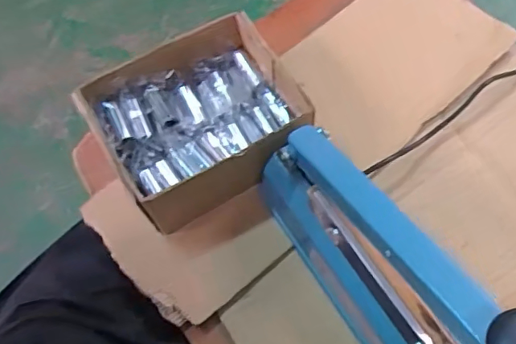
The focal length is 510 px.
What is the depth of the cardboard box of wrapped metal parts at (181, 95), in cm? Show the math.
Endpoints: (109, 164), (282, 64)
True size ≈ 20.4 cm
Size in the image = √((282 − 109)² + (164 − 64)²) = 200 px
Depth = focal length × true size ÷ size in the image = 510 × 20.4 ÷ 200 = 52.0 cm
